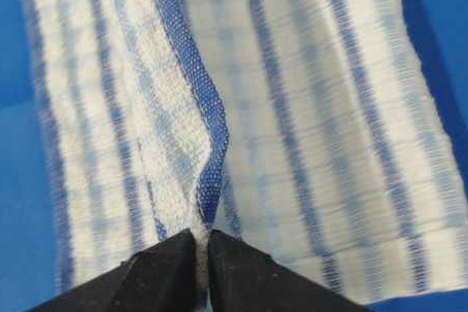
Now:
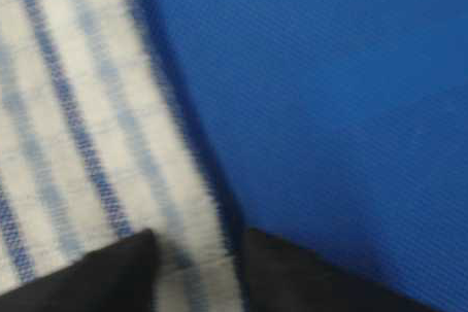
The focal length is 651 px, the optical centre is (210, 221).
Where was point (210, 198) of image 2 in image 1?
moved
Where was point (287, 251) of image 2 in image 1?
on the gripper
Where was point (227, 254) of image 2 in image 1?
moved
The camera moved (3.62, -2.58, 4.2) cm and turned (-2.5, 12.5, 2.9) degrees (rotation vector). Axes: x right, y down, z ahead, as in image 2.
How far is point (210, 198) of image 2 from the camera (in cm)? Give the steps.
Same point in image 1: it moved, so can't triangulate
Estimated depth ≈ 16.0 cm
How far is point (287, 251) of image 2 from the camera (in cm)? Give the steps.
Same point in image 1: it moves with the camera, so can't triangulate
Estimated depth ≈ 12.8 cm
